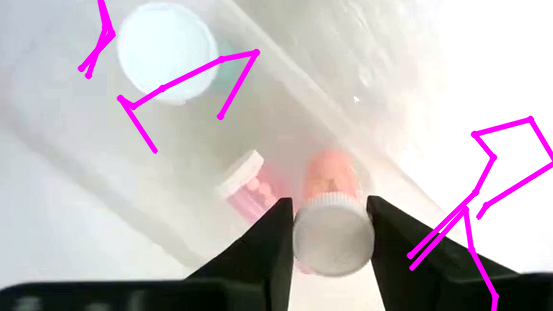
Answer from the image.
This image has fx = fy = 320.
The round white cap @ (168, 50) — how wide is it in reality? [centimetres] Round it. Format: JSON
{"value_cm": 3}
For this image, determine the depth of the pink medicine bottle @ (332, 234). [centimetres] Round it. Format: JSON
{"value_cm": 10}
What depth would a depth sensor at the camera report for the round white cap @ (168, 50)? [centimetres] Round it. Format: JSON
{"value_cm": 9}
